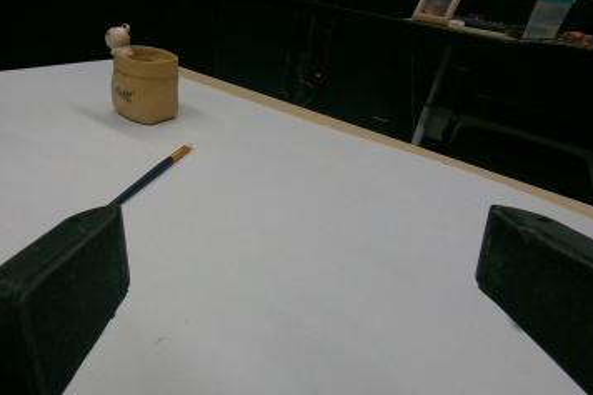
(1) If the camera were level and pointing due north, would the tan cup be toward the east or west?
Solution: west
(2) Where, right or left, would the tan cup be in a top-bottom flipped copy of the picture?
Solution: left
